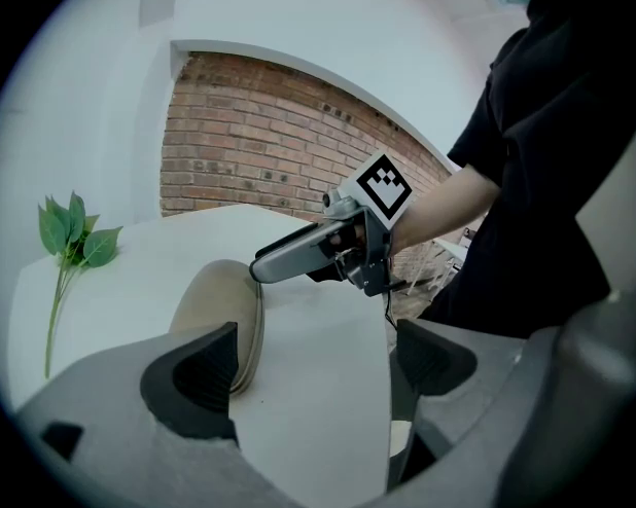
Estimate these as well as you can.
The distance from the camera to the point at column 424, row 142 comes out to 822 millimeters.
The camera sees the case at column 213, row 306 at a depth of 128 millimeters.
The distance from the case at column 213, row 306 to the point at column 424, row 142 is 1390 millimeters.
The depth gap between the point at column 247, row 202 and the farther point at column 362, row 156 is 120 millimeters.
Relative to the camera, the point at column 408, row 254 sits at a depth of 1555 millimeters.
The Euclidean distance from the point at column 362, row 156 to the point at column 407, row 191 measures 860 millimeters.
